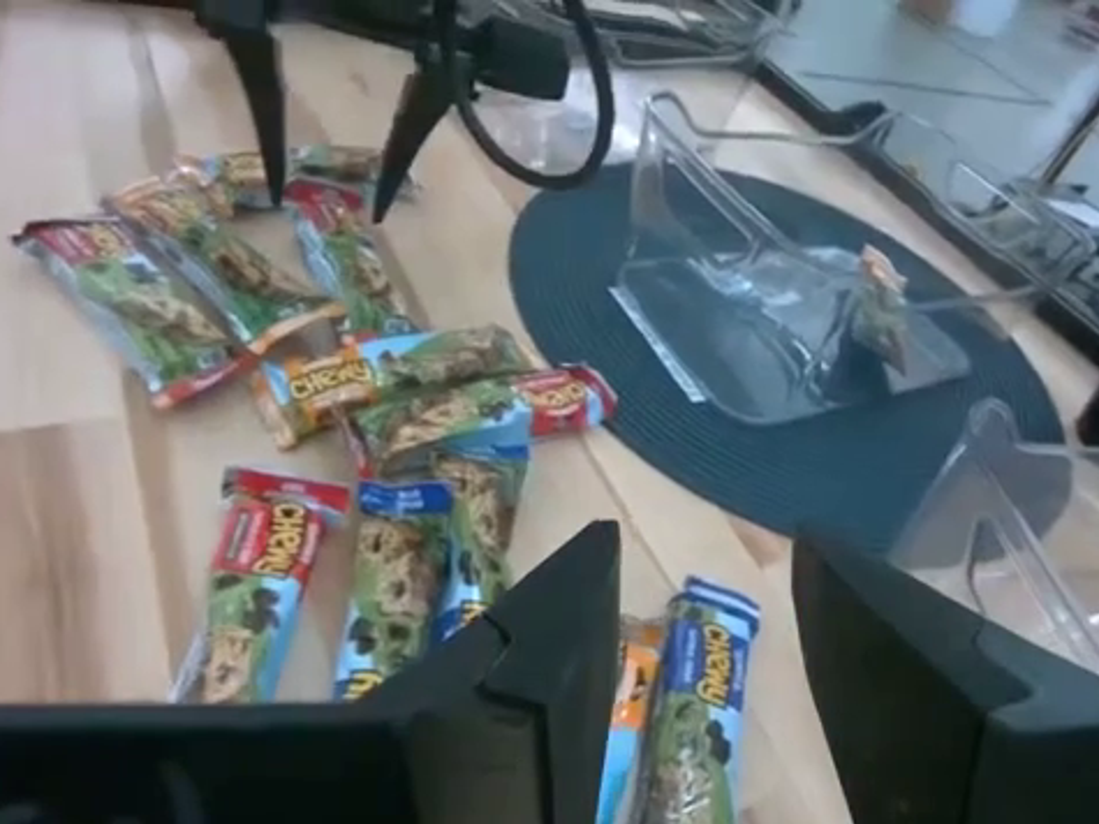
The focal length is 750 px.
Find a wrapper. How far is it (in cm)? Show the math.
Location: (160, 332)
Edges: (97, 328), (162, 272)
Size in the image = sqrt((162 - 97)^2 + (328 - 272)^2) = 86 px
Actual size: about 3.5 cm
Depth = focal length * actual size / size in the image = 750 * 3.5 / 86 = 30.5 cm
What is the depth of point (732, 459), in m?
0.38
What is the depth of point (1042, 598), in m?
0.24
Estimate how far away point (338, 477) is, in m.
0.30
